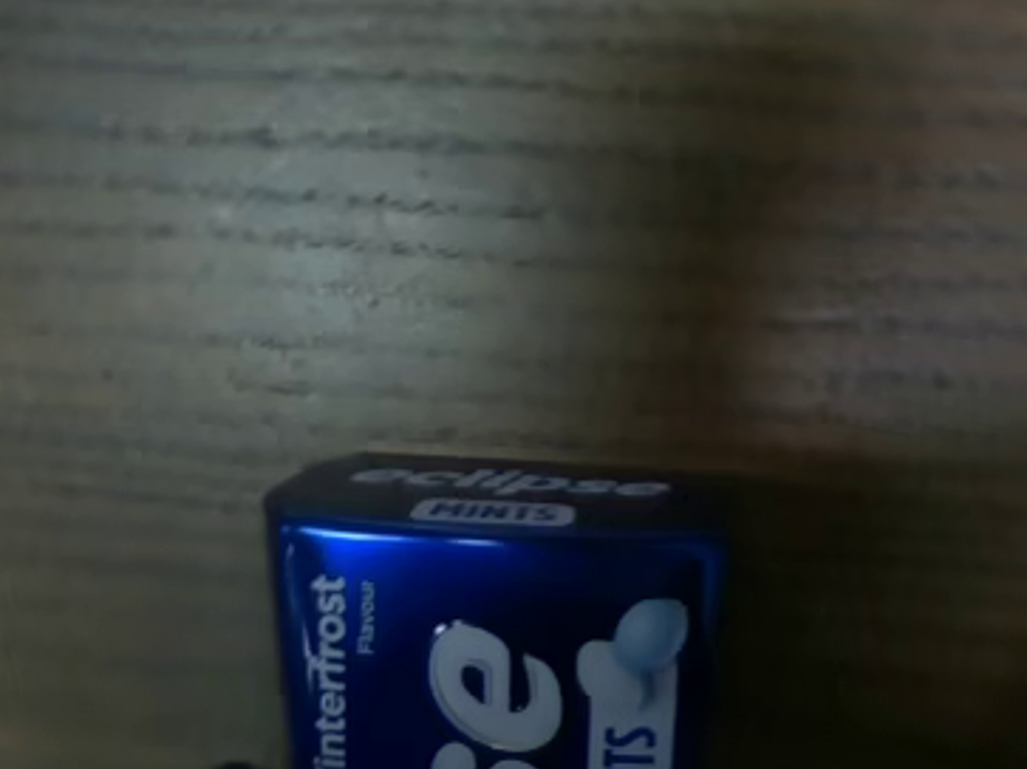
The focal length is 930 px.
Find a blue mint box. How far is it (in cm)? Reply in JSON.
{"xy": [502, 583], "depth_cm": 7.3}
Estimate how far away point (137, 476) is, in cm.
9.5
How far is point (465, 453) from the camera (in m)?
0.095
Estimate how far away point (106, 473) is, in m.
0.095
